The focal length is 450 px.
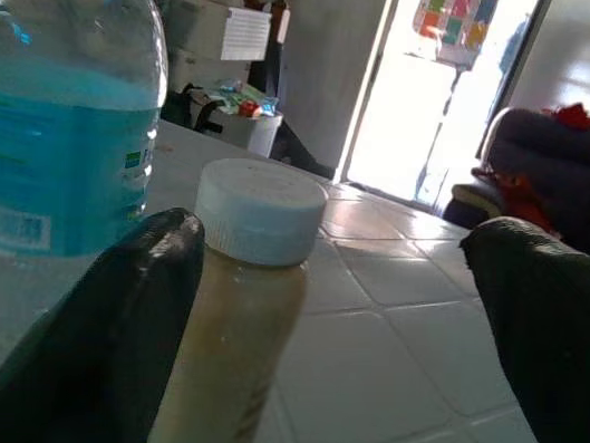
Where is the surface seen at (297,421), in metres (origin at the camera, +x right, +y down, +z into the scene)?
(0.001, 0.101, 0.232)

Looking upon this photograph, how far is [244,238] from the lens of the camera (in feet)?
0.39

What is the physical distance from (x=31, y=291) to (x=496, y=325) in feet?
0.42

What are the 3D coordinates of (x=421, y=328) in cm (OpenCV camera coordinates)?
(9.7, 8.3, 34.9)

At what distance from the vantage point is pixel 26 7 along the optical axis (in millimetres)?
114

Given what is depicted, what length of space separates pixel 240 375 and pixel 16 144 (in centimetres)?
8.7

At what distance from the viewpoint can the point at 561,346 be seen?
0.221ft

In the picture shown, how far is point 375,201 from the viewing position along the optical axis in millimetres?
618

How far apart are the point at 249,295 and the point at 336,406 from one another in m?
0.16

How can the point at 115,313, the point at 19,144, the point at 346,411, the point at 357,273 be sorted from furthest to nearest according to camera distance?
the point at 357,273, the point at 346,411, the point at 19,144, the point at 115,313

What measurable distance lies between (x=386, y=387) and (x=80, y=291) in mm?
243

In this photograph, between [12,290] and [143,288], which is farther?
[12,290]

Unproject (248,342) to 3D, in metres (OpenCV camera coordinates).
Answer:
(-0.013, 0.033, 0.125)

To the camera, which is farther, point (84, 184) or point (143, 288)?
point (84, 184)

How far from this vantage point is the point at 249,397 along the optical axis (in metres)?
0.13

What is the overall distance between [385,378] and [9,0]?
0.26 meters

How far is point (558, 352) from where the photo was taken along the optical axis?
0.07m

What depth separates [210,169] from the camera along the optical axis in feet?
0.43

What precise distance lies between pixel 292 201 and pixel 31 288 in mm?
84

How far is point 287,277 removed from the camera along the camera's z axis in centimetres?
12.4

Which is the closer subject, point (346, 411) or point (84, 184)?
point (84, 184)

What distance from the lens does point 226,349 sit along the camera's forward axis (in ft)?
0.41

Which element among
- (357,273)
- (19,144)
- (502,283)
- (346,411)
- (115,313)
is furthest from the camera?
(357,273)
